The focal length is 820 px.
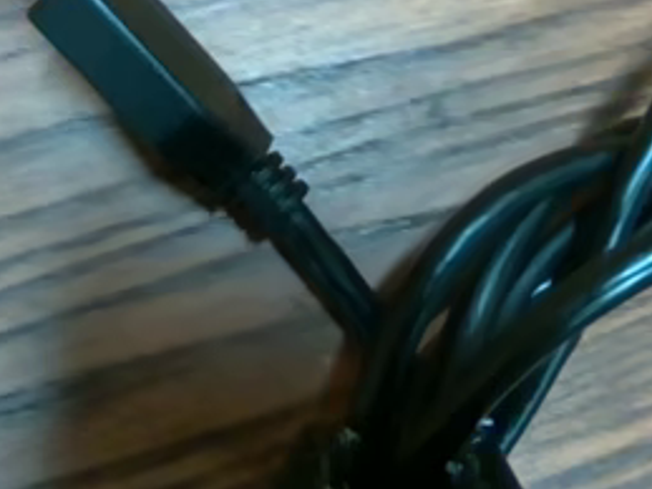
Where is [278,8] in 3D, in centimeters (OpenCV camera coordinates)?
(-0.6, -3.1, 10.9)

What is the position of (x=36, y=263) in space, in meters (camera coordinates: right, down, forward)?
(-0.035, 0.002, 0.104)

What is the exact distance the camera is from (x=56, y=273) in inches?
4.09

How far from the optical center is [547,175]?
4.21 inches

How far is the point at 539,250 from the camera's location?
4.16 inches

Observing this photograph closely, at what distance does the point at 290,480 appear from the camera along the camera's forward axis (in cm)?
8.2

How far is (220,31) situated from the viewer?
0.353 feet

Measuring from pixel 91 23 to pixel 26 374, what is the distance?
4.2 cm

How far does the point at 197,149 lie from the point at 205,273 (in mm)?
17

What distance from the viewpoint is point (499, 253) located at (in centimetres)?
10.4

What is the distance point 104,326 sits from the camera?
0.104 meters

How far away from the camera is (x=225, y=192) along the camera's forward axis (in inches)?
3.99

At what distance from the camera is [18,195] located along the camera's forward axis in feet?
0.340

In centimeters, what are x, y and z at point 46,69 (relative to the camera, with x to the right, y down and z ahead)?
(-3.5, -2.2, 10.5)

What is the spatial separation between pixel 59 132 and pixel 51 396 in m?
0.032

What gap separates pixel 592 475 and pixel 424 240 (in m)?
0.040

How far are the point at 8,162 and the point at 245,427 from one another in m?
0.044

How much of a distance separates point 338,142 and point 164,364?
0.117 feet
